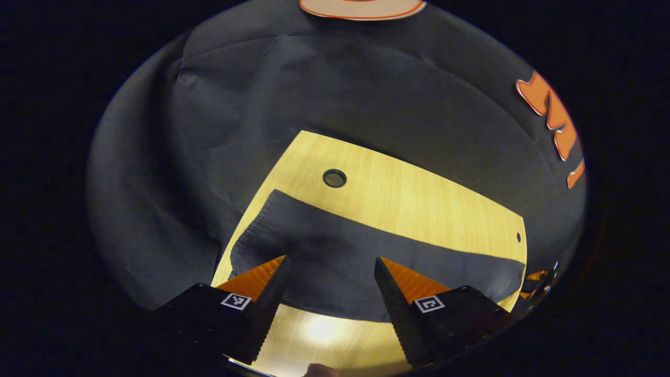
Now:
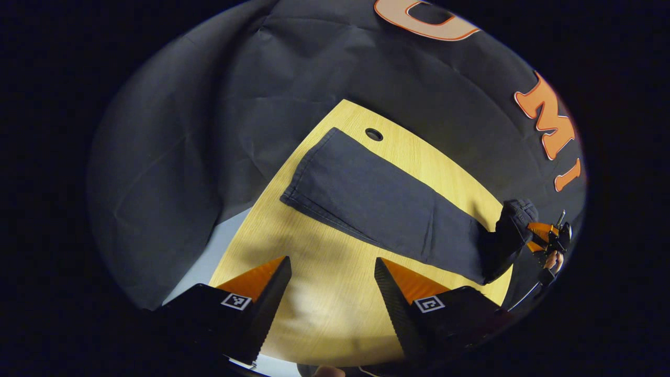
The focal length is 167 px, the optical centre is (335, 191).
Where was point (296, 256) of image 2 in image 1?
hidden
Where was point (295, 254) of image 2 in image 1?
hidden
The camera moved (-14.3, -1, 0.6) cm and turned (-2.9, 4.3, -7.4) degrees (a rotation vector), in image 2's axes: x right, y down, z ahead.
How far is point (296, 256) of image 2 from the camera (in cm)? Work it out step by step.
In image 1: hidden, so can't triangulate
Depth ≈ 24.1 cm
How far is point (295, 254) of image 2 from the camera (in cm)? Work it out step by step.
In image 1: hidden, so can't triangulate
Depth ≈ 24.2 cm
